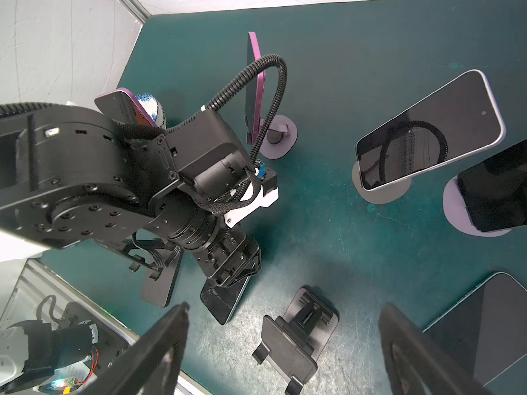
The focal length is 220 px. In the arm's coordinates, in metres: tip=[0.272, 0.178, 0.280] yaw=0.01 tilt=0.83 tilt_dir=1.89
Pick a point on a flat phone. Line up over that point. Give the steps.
Flat phone: pixel (493, 329)
Spot straight below the gripper: (338, 284)
Error right in the image ~ 0.181 m
Error up in the image ~ -0.043 m
Image right, in the arm's axes = (cos(yaw), sin(yaw)) = (cos(0.01), sin(0.01)) = (1.000, 0.010)
Image up, in the arm's axes = (-sin(yaw), cos(yaw)) = (-0.010, 1.000)
Move = error right * image right + error up * image up = 0.181 * (1.000, 0.010) + (-0.043) * (-0.010, 1.000) = (0.181, -0.041) m
New position = tip + move = (0.272, 0.178) + (0.181, -0.041) = (0.453, 0.137) m
Length of the move = sqrt(0.181**2 + (-0.041)**2) = 0.186 m
Lined up before moving (within 0.02 m)? 0.186 >= 0.02, so no
